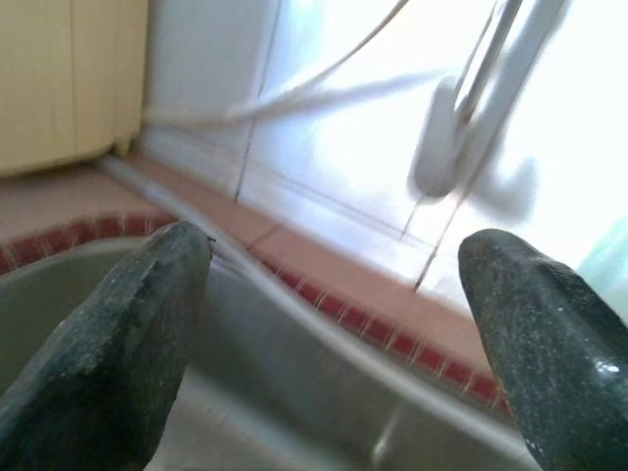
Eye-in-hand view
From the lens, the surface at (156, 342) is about 7 cm away.
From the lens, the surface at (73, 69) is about 29 cm away.
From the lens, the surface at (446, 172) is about 23 cm away.
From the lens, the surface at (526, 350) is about 7 cm away.
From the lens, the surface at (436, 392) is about 26 cm away.
